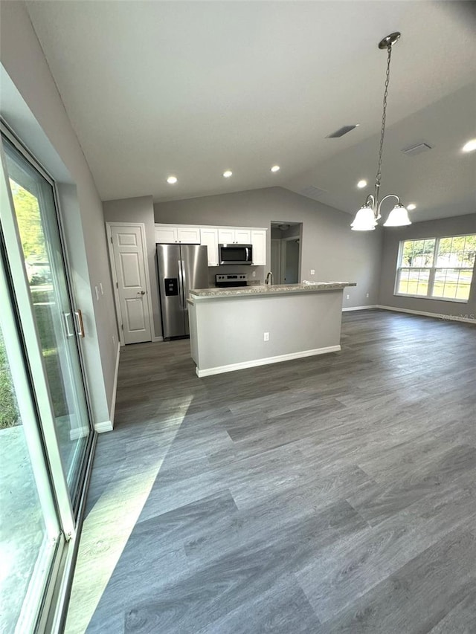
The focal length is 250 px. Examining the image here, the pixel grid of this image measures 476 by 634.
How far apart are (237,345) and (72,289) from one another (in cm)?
204

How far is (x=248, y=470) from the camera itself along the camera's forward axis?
1765mm

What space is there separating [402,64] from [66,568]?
13.0 feet

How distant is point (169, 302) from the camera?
463 centimetres

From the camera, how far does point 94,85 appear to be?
1542 mm

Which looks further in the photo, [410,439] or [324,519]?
[410,439]

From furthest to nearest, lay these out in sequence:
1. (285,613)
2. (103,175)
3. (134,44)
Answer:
(103,175) > (134,44) > (285,613)

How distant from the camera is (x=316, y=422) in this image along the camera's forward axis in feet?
7.52

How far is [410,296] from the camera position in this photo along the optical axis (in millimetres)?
6898

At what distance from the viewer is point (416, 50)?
6.32 ft

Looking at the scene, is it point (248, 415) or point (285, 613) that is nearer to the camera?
point (285, 613)

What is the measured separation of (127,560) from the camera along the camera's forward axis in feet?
4.09

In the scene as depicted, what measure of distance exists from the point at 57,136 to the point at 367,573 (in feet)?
8.97

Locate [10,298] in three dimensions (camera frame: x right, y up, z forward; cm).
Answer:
(-95, 8, 105)

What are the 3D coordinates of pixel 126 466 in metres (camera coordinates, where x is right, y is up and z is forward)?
(-0.81, -1.09, 1.83)

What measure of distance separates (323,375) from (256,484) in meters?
1.88

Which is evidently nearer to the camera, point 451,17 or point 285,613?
point 285,613

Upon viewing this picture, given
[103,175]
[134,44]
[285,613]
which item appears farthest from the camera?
[103,175]

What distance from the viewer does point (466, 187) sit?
178 inches

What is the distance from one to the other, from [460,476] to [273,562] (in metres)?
1.42

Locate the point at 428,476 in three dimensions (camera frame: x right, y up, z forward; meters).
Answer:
(1.29, -1.08, 1.70)

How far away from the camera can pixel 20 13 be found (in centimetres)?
98

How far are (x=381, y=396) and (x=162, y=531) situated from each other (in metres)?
2.38
